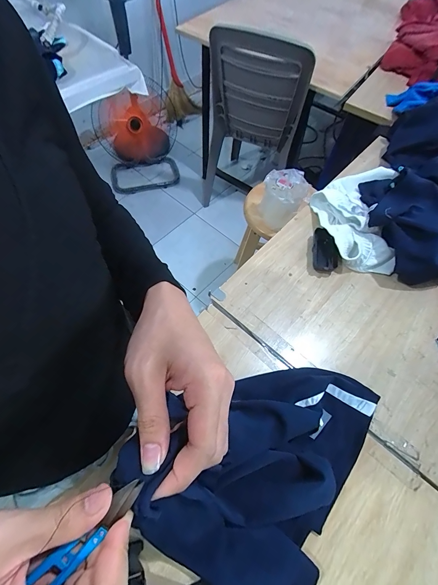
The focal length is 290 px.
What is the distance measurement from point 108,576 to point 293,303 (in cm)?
50.1

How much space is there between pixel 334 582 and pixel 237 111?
159.3 cm

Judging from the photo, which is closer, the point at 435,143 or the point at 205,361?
the point at 205,361

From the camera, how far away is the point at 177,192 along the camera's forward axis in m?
1.963

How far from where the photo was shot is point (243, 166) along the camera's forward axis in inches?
83.68

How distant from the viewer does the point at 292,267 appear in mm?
637

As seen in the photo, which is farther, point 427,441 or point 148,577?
point 427,441

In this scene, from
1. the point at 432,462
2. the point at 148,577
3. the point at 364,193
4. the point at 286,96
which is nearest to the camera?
the point at 148,577

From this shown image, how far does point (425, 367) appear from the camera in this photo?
1.782 ft

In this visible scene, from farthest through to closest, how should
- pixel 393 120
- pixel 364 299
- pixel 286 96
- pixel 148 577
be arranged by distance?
pixel 286 96
pixel 393 120
pixel 364 299
pixel 148 577

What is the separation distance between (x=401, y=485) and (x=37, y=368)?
1.776ft

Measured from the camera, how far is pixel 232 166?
2231 mm

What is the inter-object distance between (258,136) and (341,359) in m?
1.271

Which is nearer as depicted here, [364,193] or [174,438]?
[174,438]

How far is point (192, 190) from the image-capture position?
77.59 inches

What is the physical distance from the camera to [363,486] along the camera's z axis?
0.452 meters

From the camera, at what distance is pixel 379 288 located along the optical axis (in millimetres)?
623

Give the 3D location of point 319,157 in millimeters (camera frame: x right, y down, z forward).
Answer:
(794, -1063, 2270)

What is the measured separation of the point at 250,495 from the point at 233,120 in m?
1.535

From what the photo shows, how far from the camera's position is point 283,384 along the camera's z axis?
498mm

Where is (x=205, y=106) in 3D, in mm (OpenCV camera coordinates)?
(-68, -964, 1494)

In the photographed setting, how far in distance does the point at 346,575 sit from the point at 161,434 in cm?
41.2

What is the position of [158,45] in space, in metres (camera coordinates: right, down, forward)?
(-0.441, -1.803, 2.096)
